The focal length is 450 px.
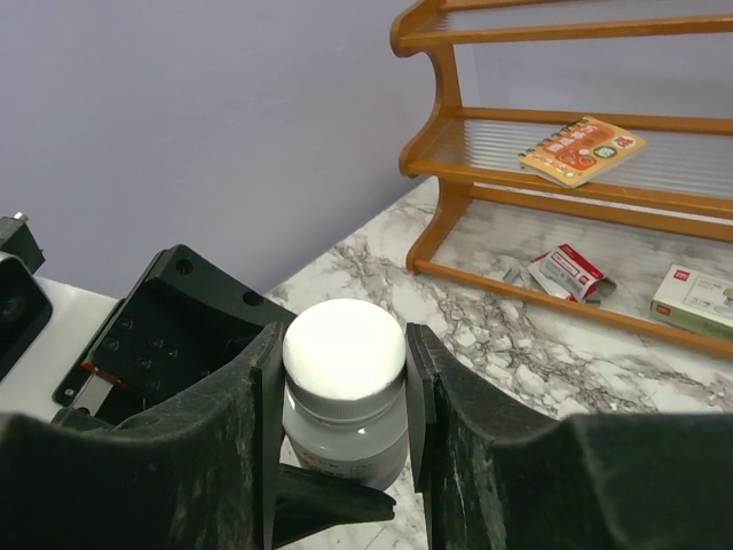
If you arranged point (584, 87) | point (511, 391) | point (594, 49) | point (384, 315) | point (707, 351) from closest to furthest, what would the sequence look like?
point (511, 391) < point (384, 315) < point (707, 351) < point (594, 49) < point (584, 87)

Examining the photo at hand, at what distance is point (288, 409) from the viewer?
0.493ft

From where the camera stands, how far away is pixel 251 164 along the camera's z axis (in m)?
0.643

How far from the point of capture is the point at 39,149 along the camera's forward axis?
1.621 feet

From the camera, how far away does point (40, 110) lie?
1.572 ft

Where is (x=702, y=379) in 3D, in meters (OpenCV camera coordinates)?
(0.327, 0.100, 0.435)

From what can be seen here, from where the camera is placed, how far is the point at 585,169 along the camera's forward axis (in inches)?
17.32

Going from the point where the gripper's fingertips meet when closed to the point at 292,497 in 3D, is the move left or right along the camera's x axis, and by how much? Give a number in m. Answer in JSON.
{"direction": "left", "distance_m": 0.020}

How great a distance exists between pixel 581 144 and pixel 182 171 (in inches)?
19.05

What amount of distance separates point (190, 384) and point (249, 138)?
586mm

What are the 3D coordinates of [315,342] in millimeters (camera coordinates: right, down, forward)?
(-16, 20, 140)

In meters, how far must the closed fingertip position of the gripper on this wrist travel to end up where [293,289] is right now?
0.563

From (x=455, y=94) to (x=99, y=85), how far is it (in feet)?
1.400

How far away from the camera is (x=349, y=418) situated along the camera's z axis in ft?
0.437

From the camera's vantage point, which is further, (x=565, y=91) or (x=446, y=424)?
(x=565, y=91)

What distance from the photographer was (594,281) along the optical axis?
0.497 m

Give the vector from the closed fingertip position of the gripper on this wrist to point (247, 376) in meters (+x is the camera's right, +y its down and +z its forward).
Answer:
(-0.022, 0.006, -0.041)

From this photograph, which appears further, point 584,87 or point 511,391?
point 584,87

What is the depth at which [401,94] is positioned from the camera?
28.94 inches

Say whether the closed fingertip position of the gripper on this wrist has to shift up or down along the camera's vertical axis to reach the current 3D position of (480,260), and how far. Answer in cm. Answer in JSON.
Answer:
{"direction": "up", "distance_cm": 4.1}

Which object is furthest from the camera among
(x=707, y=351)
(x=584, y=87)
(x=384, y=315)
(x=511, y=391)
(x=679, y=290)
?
(x=584, y=87)

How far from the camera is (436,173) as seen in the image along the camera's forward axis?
0.528 meters

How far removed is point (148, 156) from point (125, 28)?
0.142m

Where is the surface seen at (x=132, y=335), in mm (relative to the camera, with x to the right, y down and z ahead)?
(-97, 24, 184)

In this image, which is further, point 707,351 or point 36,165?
point 36,165

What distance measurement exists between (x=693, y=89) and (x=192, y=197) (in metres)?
0.650

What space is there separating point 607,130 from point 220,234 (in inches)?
20.34
